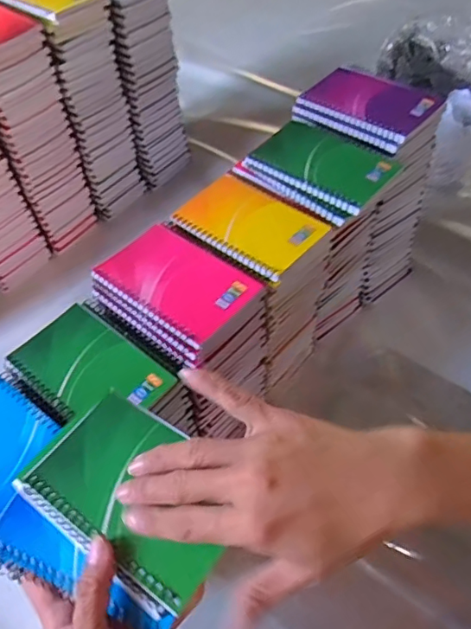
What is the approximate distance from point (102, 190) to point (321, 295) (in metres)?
0.39

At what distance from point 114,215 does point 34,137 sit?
7.15 inches

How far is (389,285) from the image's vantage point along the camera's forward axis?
27.89 inches

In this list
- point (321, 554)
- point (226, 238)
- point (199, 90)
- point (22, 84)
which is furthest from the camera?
point (199, 90)

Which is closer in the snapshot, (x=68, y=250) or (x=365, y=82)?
(x=365, y=82)

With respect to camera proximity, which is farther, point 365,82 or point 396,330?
point 396,330

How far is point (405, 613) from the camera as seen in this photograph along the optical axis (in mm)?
494

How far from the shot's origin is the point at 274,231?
49.1 cm

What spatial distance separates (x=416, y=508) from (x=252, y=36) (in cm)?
146.4

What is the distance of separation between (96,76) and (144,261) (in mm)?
349

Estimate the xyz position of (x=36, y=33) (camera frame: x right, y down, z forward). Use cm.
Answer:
(-22.2, -31.2, 60.8)

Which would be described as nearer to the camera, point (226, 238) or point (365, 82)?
point (226, 238)

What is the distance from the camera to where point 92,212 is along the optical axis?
2.632 ft

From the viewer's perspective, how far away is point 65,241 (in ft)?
2.57

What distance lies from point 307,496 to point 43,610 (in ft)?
0.56

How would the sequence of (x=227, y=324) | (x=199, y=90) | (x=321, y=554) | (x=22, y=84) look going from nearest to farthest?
(x=321, y=554), (x=227, y=324), (x=22, y=84), (x=199, y=90)

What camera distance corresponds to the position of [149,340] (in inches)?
18.29

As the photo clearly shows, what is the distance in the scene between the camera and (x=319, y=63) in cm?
140.8

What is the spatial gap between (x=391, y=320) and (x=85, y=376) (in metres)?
0.41

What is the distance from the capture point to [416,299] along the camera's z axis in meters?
0.71

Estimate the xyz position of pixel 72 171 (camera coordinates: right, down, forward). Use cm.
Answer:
(-22.5, -19.5, 74.2)

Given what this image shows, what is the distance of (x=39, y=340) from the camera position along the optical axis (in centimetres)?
46.0

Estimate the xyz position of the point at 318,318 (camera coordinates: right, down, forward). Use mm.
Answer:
(93, 6, 611)
